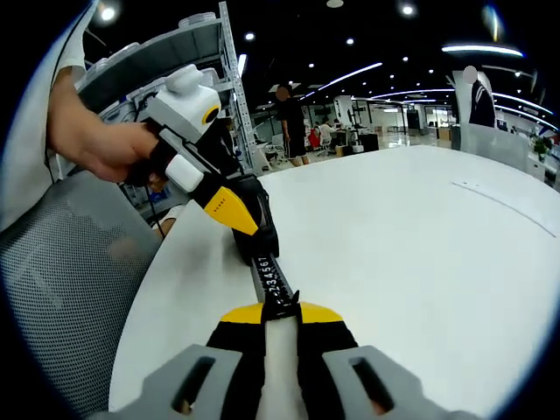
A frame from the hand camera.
For my depth test, please say which of point (x=408, y=122) and the blade at (x=269, y=282) is the farther object.
Point (x=408, y=122) sits farther back.
For my depth test, please say which of point (x=248, y=293) and the case at (x=266, y=241) is the farther object.
The case at (x=266, y=241) sits farther back.
For my depth test, please say which of point (x=372, y=255) and point (x=417, y=171) is the farther object.
Point (x=417, y=171) sits farther back.
For my depth test, please say which of point (x=223, y=249) and point (x=180, y=312) is the farther object.
Point (x=223, y=249) sits farther back.
need distance the blade at (x=269, y=282) to the case at (x=266, y=241)
A rough figure will do.
Roughly 50 mm in a straight line.
Point (x=355, y=208) is how far from the camera? A rough figure will do.
It's roughly 256 mm from the lens.
Estimate how far point (x=417, y=171) lies from point (x=180, y=312) in the physical scene. A rough figure will do.
Around 515 mm.
Roughly how far is point (x=355, y=208) from point (x=372, y=255) in the actual scene? A rough figure will do.
The distance is about 107 mm.
